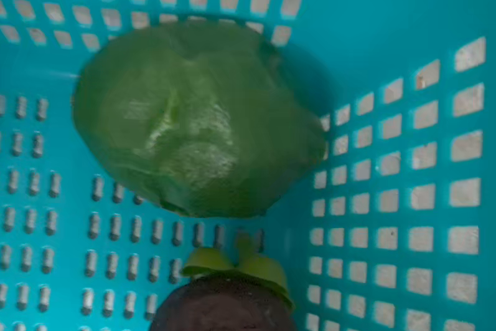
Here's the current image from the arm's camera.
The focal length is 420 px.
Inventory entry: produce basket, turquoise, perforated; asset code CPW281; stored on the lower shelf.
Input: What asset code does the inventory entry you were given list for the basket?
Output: The asset code listed is CPW281.
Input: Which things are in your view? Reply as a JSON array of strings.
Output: ["turquoise basket with holes", "shiny lumpy green object", "dark rounded object with a green leafy top"]
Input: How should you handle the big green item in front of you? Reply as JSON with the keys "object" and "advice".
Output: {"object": "shiny lumpy green object", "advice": "Close on it gently around its sides, since its surface may be smooth and easily bruised, then lift it straight up clear of the basket walls."}
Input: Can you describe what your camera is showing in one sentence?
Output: I see a turquoise plastic basket with rows of holes, holding a shiny, lumpy green object and a dark, rounded object with green leaf-like parts on top.
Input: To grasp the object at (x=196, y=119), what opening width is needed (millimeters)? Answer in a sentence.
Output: It measures about 67 mm.
